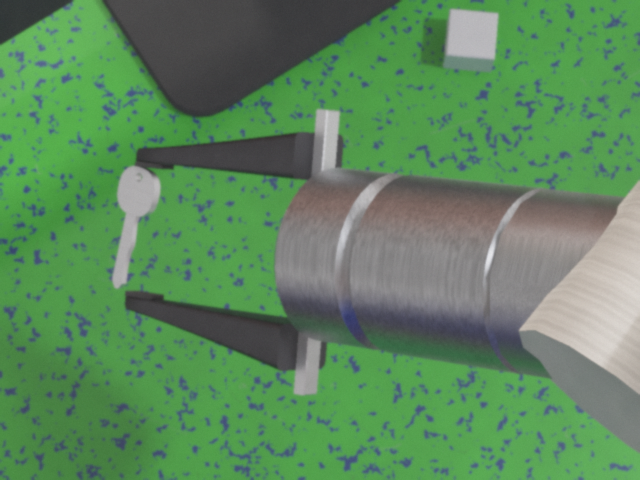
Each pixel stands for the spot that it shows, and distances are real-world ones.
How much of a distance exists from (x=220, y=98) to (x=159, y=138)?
4.5 centimetres

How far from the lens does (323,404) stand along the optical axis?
134.5 cm

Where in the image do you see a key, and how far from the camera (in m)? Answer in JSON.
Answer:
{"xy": [135, 206], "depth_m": 0.984}

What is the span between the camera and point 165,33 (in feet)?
4.53

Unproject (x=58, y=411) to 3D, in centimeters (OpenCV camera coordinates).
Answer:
(-15.5, 10.1, 134.3)

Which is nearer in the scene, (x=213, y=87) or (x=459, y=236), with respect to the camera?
(x=459, y=236)

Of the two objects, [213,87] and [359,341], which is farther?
[213,87]

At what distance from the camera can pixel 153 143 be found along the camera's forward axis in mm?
1377

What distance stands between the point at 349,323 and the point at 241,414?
1.543 ft

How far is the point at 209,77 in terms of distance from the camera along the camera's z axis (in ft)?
4.51

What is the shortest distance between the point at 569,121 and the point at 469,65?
70 mm

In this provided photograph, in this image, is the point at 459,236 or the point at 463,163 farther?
the point at 463,163

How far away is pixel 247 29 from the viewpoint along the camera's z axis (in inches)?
54.39

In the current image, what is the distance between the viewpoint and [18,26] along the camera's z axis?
1.29 m

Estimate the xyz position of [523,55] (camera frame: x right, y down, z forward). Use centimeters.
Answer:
(12.4, -11.3, 138.9)

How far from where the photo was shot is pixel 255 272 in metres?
1.36

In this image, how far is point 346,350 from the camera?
1.35m

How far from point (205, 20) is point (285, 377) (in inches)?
8.79
